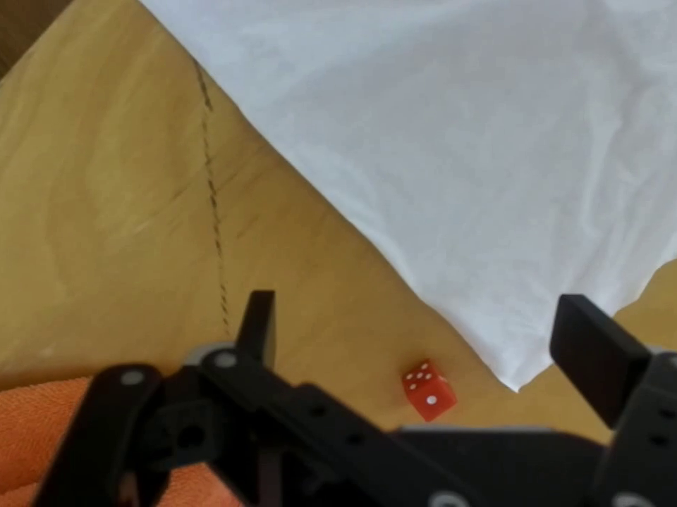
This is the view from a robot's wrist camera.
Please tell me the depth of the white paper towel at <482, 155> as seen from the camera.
183 mm

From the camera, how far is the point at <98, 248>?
190 mm

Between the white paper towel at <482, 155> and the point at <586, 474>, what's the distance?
120 mm

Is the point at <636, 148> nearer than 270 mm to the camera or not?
Yes

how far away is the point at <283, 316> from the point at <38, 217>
97 mm

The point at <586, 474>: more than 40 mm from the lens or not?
Yes

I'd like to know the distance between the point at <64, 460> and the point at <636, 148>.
193 mm

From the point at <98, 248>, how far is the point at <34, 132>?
46 mm

